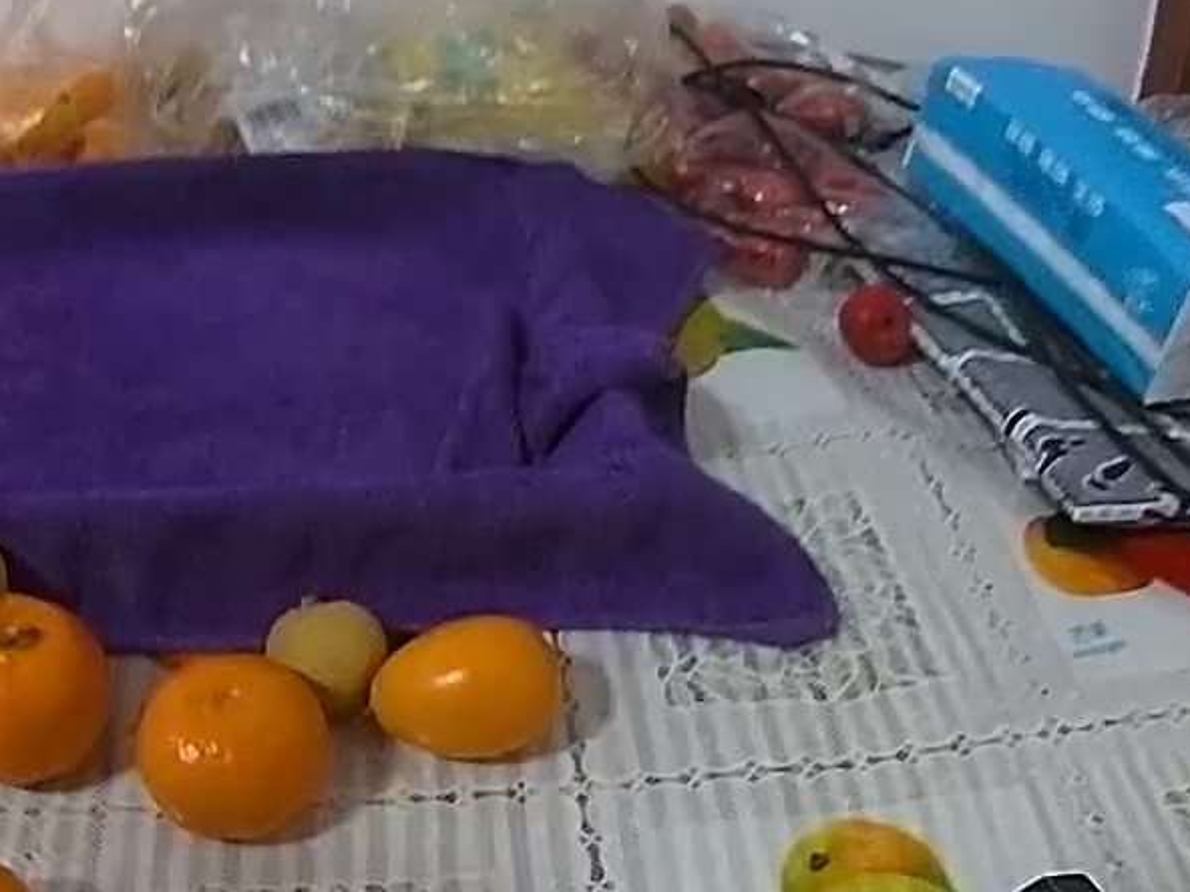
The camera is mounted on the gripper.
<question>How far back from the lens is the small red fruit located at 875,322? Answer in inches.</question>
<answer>About 15.9 in.</answer>
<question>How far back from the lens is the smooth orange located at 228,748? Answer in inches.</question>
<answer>About 9.8 in.</answer>
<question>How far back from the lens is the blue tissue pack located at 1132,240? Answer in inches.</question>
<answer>About 14.3 in.</answer>
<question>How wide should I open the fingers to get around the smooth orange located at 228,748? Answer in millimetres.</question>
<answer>About 40 mm.</answer>
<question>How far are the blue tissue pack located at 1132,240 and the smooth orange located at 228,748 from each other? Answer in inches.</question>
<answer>About 12.8 in.</answer>
